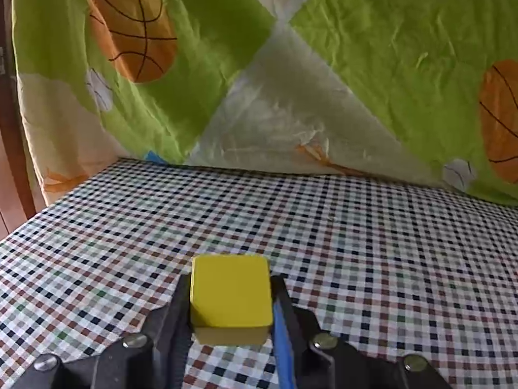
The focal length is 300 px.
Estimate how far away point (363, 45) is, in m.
0.271
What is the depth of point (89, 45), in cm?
34.5
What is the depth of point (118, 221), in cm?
30.6
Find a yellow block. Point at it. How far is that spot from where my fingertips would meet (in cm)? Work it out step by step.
Where the fingertips would meet: at (229, 286), depth ≈ 13.1 cm
Yellow block: at (229, 297), depth ≈ 10.1 cm
Forward = object depth - fingertip depth = 10.1 - 13.1 = -3.0 cm
Right of the fingertips ≈ 0.0 cm
Down from the fingertips ≈ -0.4 cm
Total distance = √(forward² + right² + down²) = √((-3.0)² + 0.0² + (-0.4)²) = 3.0 cm
